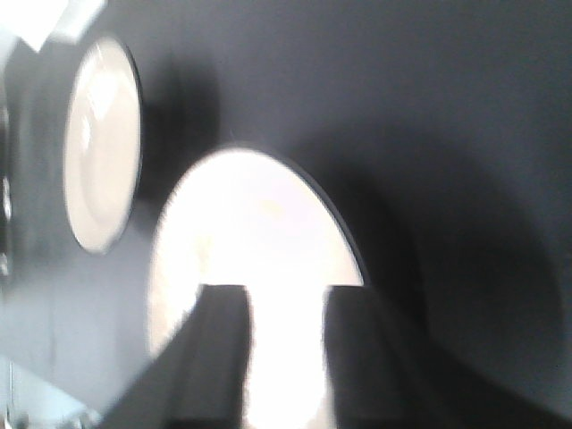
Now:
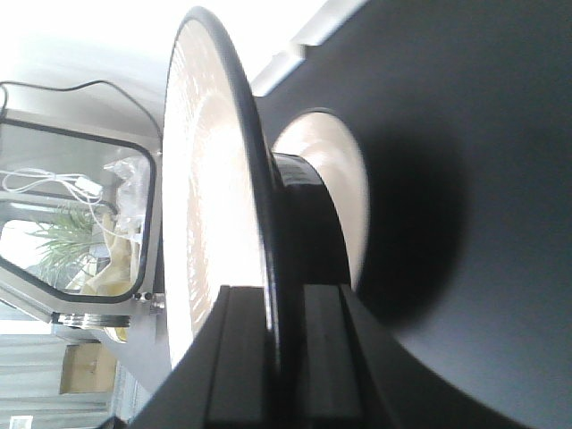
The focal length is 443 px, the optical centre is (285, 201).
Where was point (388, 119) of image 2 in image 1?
[152, 31]
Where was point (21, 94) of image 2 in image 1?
out of view
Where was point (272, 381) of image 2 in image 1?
on the gripper
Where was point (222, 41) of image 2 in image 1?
out of view
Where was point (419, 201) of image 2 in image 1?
[174, 99]
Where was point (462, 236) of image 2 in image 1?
[199, 120]
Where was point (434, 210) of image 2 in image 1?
[183, 104]
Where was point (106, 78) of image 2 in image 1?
out of view
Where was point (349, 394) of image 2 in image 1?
on the gripper
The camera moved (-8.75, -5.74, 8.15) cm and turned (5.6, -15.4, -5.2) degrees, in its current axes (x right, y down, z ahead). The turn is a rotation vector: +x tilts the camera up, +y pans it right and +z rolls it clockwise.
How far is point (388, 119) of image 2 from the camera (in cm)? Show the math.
Same point in image 1: (152, 31)
Lens distortion: small
Without the rotation = (152, 31) rotated by (-5.6, 15.4, 5.2) degrees = (290, 79)
Shift in x = 290 − 388 = -98 px
Pixels from centre = 290 − 285 = 5 px
Depth = (focal length × move right − pixels from centre × move ahead) / shift = (443 × (-8.75) − 5 × 8.15) / (-98) = (-3876.25 − 40.75) / (-98) = -3917 / (-98) = 40.0 cm
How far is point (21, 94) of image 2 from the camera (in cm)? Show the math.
Same point in image 1: out of view, so can't triangulate
Estimated depth ≈ 113.1 cm
